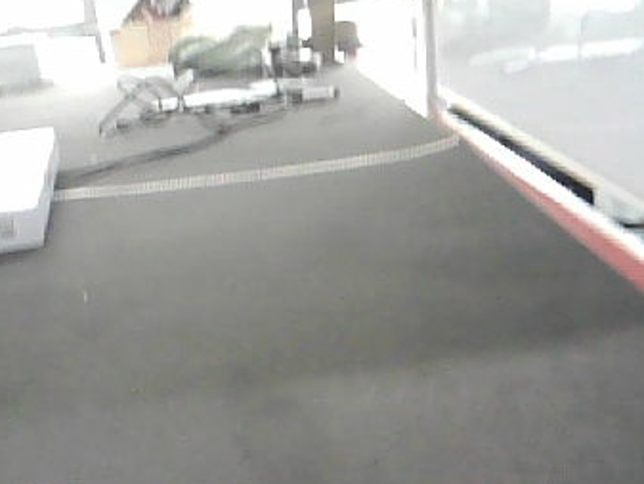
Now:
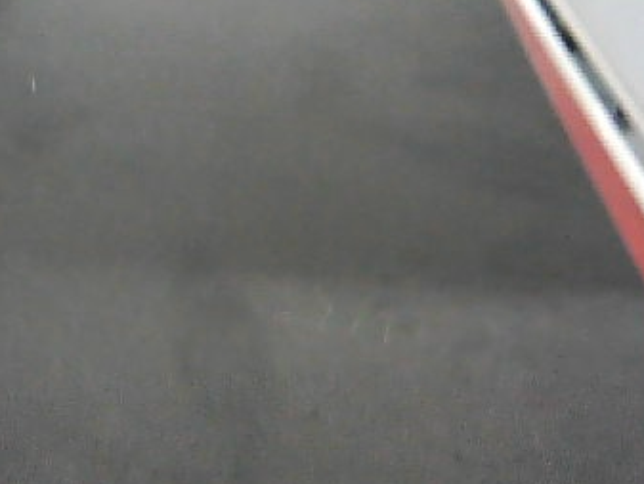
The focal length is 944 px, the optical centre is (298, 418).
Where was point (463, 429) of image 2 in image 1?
[520, 448]
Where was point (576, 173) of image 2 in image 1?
[582, 254]
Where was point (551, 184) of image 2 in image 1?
[561, 266]
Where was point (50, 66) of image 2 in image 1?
[97, 282]
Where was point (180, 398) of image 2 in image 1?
[246, 475]
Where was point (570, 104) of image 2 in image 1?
[565, 212]
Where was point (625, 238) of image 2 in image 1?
[642, 288]
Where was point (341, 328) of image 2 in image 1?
[386, 399]
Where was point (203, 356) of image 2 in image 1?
[262, 442]
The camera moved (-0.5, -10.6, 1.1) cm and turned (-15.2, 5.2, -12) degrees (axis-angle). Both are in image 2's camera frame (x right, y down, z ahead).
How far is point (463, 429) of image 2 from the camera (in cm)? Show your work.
In image 1: (520, 448)
Lens distortion: small
With the camera's turn undone = (520, 448) rotated by (15.2, -5.2, 12) degrees = (450, 234)
Disparity in y = 234 - 429 = -195 px
Pixels from centre = 234 - 418 = -184 px
Depth = (focal length * move down - pixels from centre * move ahead) / disparity = (944 * (-10.6) - (-184) * 1.1) / (-195) = (-10006.4 - (-202.4)) / (-195) = -9804 / (-195) = 50.3 cm
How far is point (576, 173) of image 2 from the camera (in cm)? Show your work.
In image 1: (582, 254)
Lens distortion: small
With the camera's turn undone = (582, 254) rotated by (15.2, -5.2, 12) degrees = (565, 46)
Disparity in y = 46 - 173 = -127 px
Pixels from centre = 46 - 418 = -372 px
Depth = (focal length * move down - pixels from centre * move ahead) / disparity = (944 * (-10.6) - (-372) * 1.1) / (-127) = (-10006.4 - (-409.2)) / (-127) = -9597.2 / (-127) = 75.6 cm
